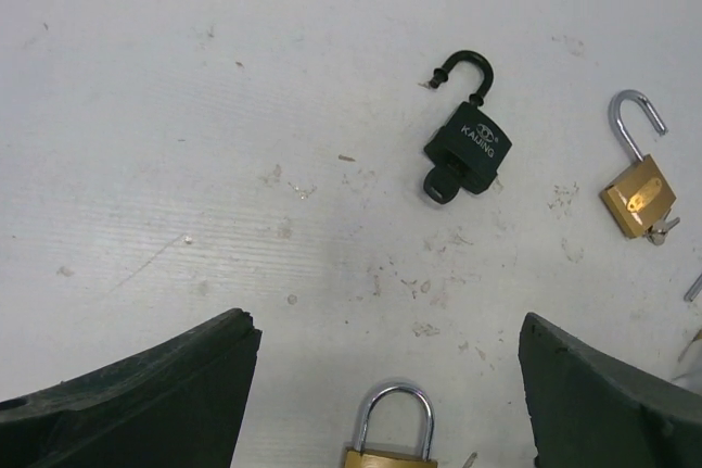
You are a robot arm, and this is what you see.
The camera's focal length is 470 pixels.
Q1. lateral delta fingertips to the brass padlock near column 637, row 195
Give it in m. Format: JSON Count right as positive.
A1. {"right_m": 0.213}

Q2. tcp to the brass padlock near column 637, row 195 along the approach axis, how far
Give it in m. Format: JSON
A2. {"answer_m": 0.232}

